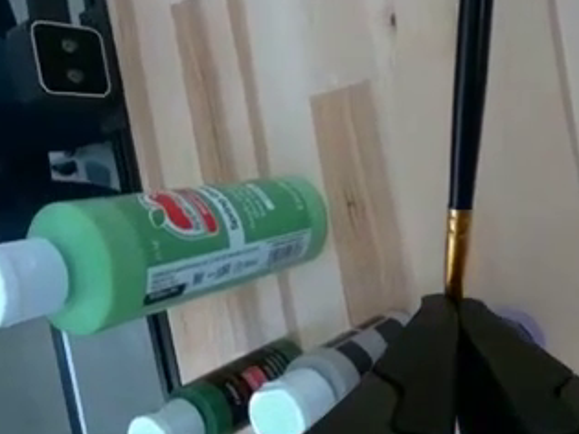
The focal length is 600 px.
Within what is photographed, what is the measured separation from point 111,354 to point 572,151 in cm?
180.7

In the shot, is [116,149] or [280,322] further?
[116,149]

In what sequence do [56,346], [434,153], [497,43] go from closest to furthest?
[497,43], [434,153], [56,346]

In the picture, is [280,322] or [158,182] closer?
[280,322]

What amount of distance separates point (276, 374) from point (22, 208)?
692mm

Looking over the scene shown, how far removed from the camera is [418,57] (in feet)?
0.921

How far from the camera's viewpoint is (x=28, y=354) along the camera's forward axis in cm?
214.1

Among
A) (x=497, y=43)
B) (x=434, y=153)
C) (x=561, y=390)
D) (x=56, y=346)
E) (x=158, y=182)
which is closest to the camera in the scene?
(x=561, y=390)

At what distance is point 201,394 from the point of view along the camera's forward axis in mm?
295

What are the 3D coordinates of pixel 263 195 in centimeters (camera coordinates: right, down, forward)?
(-1.1, -1.0, 29.2)

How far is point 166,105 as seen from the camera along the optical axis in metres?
0.388

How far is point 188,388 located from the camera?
29.8 centimetres

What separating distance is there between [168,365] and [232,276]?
17.1 centimetres

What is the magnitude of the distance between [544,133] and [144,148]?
255 millimetres

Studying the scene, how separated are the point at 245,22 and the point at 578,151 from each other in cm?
19.6

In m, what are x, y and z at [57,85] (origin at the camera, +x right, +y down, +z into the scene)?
(-0.131, -0.076, 0.377)

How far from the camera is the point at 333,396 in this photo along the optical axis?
0.775 ft

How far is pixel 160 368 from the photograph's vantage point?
42.3 cm

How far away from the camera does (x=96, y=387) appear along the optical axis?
194.2 cm

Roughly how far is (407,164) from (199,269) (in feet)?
0.366

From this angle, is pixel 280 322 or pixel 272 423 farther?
pixel 280 322

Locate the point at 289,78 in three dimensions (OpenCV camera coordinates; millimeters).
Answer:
(1, -75, 328)

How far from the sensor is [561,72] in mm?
240
